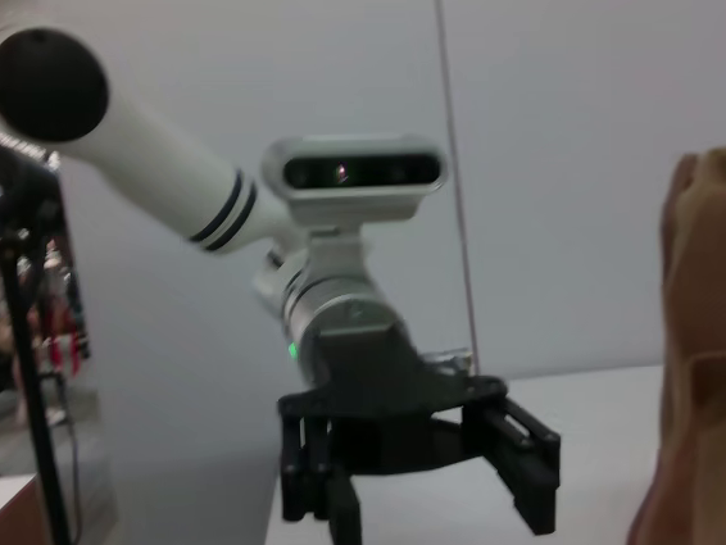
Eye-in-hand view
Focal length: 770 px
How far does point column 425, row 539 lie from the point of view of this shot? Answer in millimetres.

522

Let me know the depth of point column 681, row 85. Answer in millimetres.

776

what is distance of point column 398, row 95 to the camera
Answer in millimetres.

770

